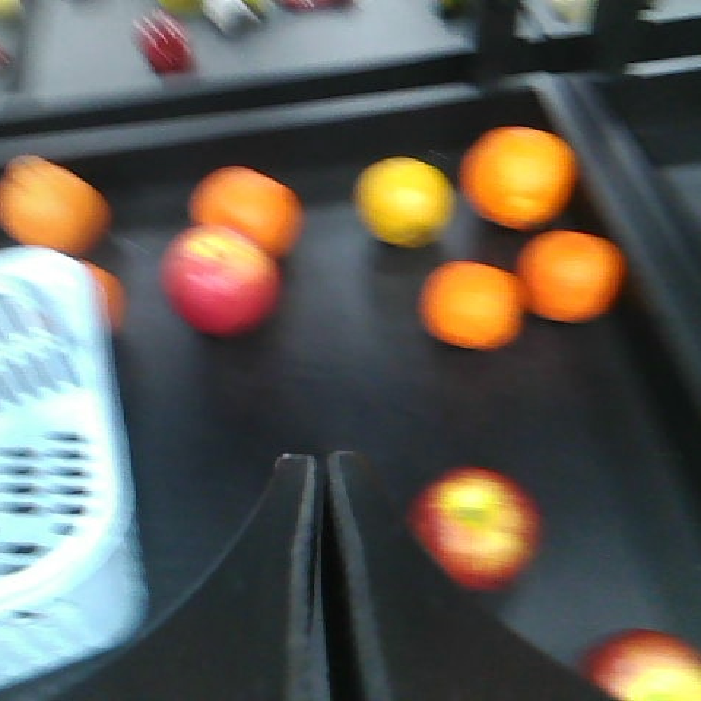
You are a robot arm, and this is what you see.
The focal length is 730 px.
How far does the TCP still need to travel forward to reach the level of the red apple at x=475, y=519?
26.4 cm.
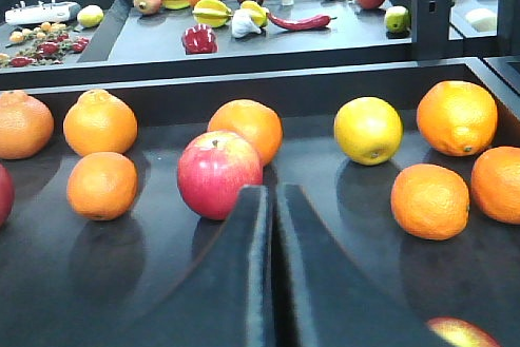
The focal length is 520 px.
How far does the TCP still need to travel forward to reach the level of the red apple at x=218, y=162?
38.7 cm.
